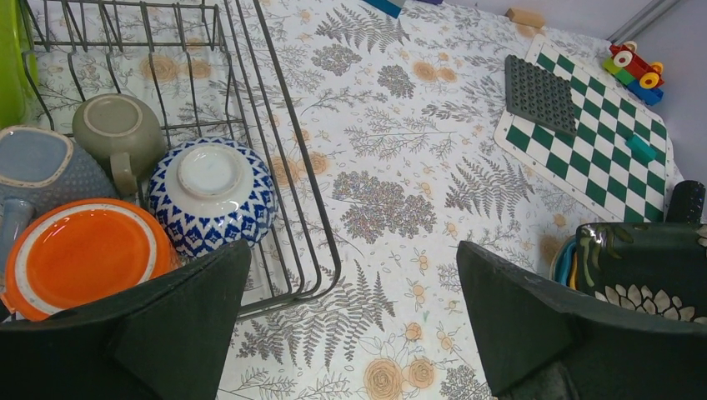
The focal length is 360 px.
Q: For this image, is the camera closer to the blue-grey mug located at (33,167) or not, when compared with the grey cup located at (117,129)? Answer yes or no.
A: yes
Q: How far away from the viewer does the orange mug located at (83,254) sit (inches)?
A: 8.4 inches
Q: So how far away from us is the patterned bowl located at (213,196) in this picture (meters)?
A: 0.280 meters
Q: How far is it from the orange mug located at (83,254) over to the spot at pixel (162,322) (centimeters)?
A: 17.4 centimeters
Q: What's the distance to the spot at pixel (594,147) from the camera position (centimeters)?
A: 59.6 centimeters
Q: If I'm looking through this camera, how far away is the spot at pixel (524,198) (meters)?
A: 0.497 meters
